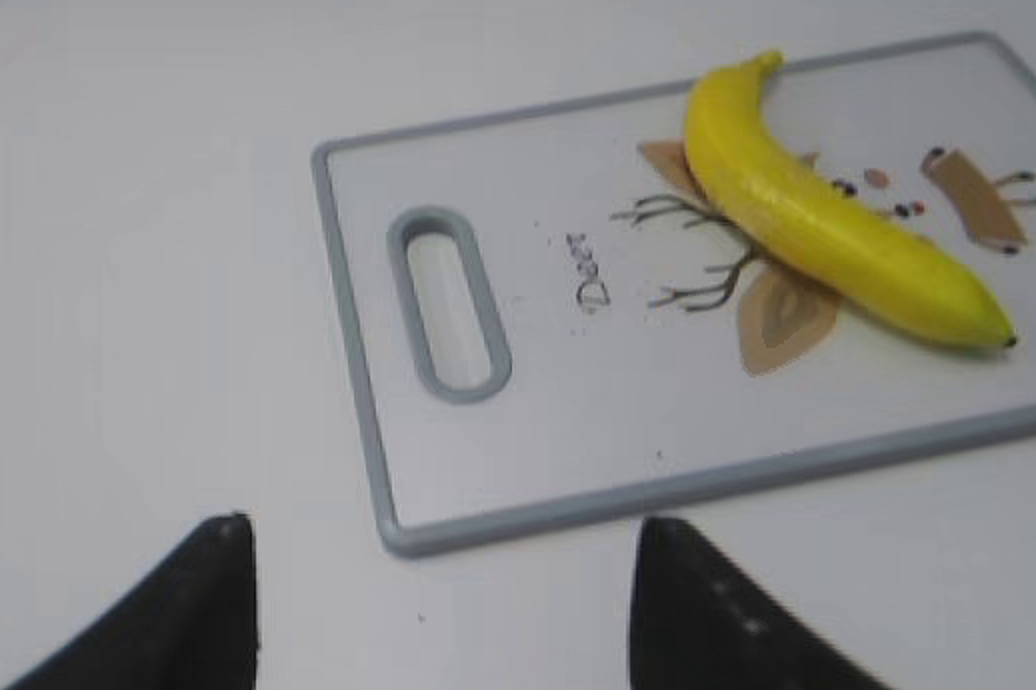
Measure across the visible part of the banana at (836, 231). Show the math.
True size ≈ 15.9 cm
Endpoints: (702, 78), (933, 340)
Size in pixels = √((933 - 702)² + (340 - 78)²) = 349 px
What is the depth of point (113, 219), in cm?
48.3
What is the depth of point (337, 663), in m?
0.351
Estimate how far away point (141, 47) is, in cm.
56.0
